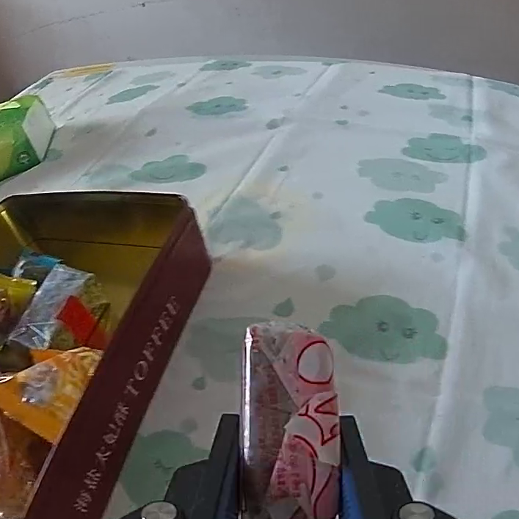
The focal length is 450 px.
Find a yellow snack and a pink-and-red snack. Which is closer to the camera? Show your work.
Yellow snack: at (42, 394), depth ≈ 18.8 cm
Pink-and-red snack: at (291, 460), depth ≈ 9.5 cm
Comparison: 9.5 < 18.8
Answer: pink-and-red snack
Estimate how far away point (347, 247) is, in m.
0.280
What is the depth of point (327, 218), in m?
0.300
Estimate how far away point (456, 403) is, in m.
0.204
